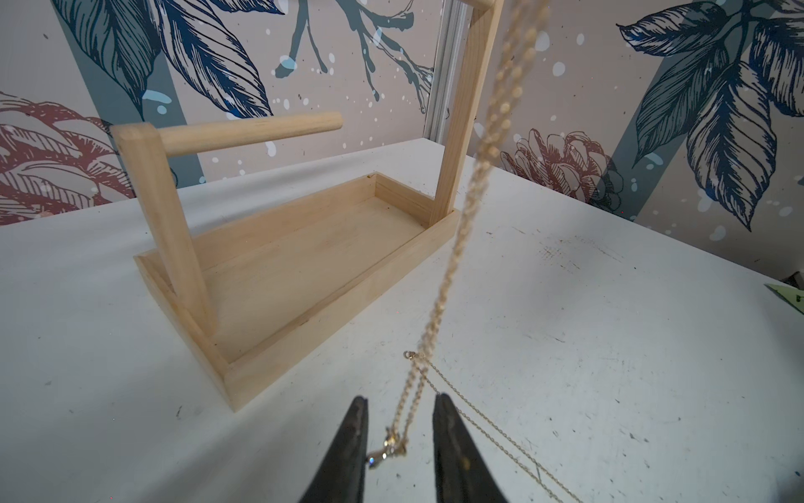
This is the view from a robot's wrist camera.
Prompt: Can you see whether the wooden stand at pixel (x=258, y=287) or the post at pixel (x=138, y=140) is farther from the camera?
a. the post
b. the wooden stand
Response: b

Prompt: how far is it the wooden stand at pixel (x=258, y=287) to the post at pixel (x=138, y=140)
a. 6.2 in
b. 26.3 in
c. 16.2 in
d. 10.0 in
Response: a

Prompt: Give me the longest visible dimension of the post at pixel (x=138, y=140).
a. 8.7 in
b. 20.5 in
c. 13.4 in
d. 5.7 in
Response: d

